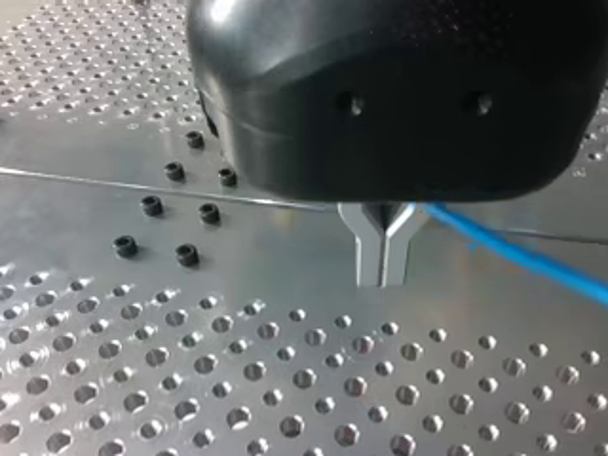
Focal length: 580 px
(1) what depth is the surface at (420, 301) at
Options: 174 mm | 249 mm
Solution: 249 mm
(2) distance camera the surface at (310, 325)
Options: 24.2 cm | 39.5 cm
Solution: 24.2 cm
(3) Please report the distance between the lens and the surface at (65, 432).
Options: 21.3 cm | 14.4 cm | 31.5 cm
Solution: 21.3 cm
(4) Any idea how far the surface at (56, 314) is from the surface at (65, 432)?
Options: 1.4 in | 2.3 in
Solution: 2.3 in
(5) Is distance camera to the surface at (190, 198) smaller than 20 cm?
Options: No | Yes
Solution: No
